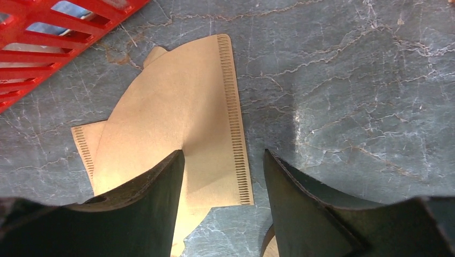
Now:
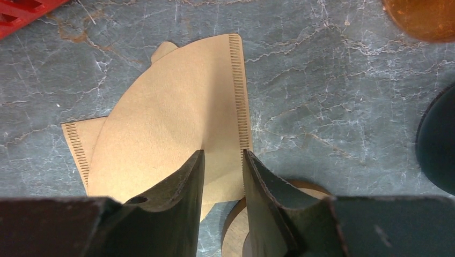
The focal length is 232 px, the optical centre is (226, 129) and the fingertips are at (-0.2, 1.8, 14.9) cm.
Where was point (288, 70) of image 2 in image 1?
[330, 80]
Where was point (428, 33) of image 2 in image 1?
out of view
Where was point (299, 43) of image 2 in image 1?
[342, 49]
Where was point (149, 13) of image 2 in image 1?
[185, 31]
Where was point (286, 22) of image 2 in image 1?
[327, 28]
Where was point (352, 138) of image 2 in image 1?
[410, 152]
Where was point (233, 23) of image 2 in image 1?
[268, 34]
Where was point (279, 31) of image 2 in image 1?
[319, 38]
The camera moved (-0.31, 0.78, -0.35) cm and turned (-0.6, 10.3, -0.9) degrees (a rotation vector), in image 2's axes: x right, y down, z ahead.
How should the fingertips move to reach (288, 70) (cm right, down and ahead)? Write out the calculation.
Match in image 1: (330, 80)
Lens distortion: small, but the point shifts too little to triangulate reliably
Depth ≈ 15.1 cm
Right of the camera = (x − centre x) × depth / focal length = (288 − 226) × 15.1 / 232 = 4.0 cm
Down from the camera = (y − centre y) × depth / focal length = (70 − 129) × 15.1 / 232 = -3.8 cm
Offset = (right, down, depth) − fingertips = (4.0, -3.8, 15.1) − (-0.2, 1.8, 14.9) = (4.2, -5.6, 0.2) cm
Between the fingers? no
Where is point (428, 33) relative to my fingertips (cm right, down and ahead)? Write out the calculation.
Match in image 1: out of view, so can't triangulate
Depth ≈ 14.3 cm
Right of the camera ≈ 12.6 cm
Down from the camera ≈ -6.0 cm
Offset = (right, down, depth) − fingertips = (12.6, -6.0, 14.3) − (-0.2, 1.8, 14.9) = (12.8, -7.8, -0.6) cm
Between the fingers? no
